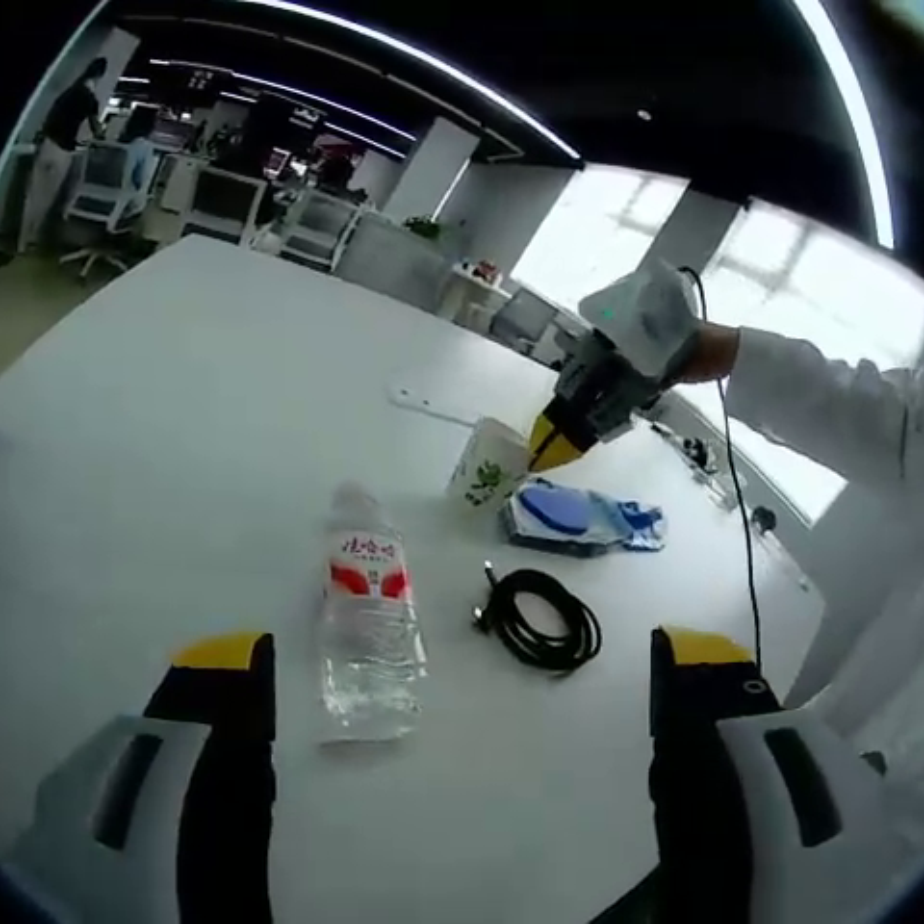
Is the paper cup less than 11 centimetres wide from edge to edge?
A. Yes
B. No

A. Yes

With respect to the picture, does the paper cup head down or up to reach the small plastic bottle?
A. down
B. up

A. down

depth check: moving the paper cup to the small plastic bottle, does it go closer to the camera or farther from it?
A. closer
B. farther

A. closer

